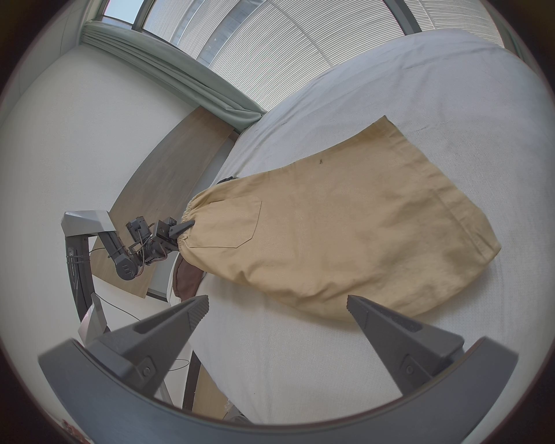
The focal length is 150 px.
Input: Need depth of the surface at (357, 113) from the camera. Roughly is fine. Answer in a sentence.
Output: The camera is separated from the surface at (357, 113) by 26 centimeters.
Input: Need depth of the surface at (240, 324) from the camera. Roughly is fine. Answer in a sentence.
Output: The camera is separated from the surface at (240, 324) by 22 centimeters.
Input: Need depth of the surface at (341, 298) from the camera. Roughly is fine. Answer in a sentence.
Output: The camera is separated from the surface at (341, 298) by 13 centimeters.
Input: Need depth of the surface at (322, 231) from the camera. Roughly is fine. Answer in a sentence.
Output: The camera is separated from the surface at (322, 231) by 19 centimeters.
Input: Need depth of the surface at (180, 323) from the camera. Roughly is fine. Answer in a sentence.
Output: The camera is separated from the surface at (180, 323) by 6 centimeters.
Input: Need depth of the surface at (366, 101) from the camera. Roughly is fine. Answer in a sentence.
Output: The camera is separated from the surface at (366, 101) by 26 centimeters.
